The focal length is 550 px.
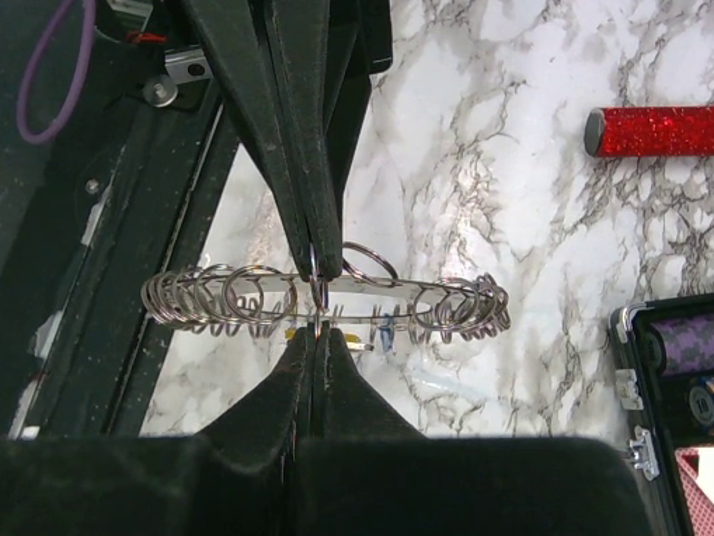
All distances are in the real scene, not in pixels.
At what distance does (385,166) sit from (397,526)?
44.2 cm

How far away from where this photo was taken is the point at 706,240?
17.56 inches

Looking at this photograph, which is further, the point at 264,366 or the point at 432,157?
the point at 432,157

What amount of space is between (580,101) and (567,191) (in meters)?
0.082

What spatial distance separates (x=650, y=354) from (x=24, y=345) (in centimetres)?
47.7

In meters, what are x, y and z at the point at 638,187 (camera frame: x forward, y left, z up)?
(0.455, -0.232, 0.066)

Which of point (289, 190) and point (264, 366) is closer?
point (289, 190)

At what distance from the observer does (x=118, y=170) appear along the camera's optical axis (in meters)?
0.461

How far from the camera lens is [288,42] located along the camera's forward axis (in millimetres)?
135

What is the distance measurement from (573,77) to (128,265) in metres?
0.409

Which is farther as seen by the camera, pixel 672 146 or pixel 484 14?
pixel 484 14

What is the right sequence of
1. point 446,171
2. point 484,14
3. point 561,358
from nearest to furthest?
1. point 561,358
2. point 446,171
3. point 484,14

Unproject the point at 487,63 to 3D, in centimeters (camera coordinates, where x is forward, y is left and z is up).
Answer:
(48.0, -11.3, 17.8)

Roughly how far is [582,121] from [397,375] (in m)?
0.264

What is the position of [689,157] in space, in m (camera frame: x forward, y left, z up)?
(0.460, -0.276, 0.092)

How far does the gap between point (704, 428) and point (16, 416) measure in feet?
1.688

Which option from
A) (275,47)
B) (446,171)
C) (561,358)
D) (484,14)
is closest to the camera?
(275,47)

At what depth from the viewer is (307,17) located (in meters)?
0.134

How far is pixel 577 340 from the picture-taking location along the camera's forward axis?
0.431 metres

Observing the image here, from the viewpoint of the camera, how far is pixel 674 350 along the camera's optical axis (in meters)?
0.382

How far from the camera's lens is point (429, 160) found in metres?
0.462

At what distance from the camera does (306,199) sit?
0.147 m

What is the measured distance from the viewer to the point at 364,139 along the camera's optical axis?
0.466 metres
